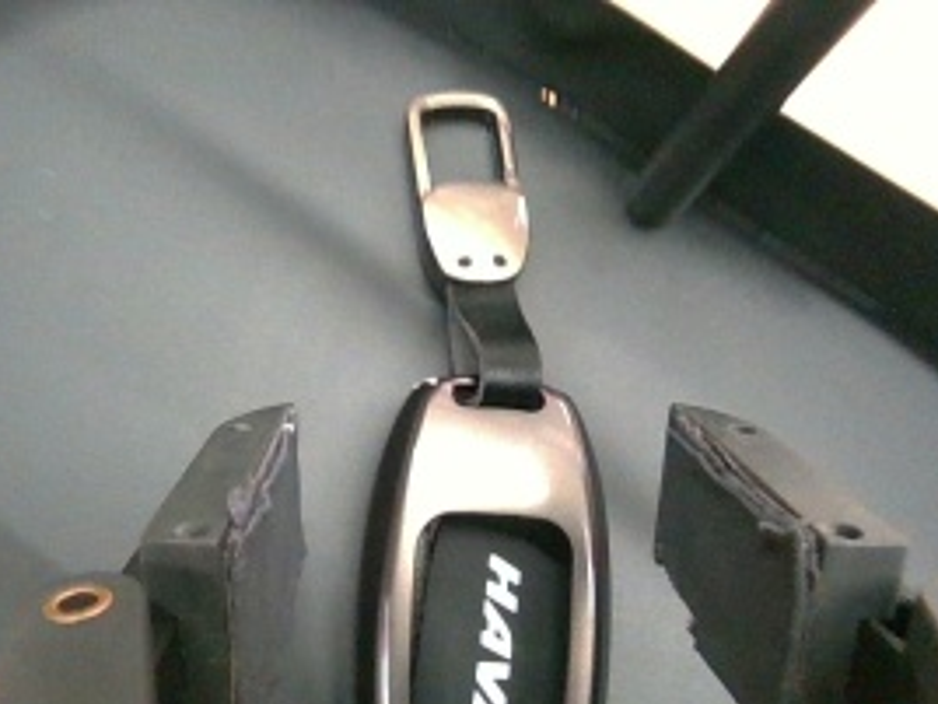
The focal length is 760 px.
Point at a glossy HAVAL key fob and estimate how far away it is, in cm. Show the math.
Location: (484, 516)
Edges: (379, 607), (607, 607)
Apparent span = 607 − 379 = 228 px
True span ≈ 3.6 cm
Distance from the camera = focal length × true span ÷ apparent span = 760 × 3.6 ÷ 228 = 12.0 cm
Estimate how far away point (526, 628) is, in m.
0.124
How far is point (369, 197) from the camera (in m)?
0.155
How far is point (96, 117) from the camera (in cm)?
15.2
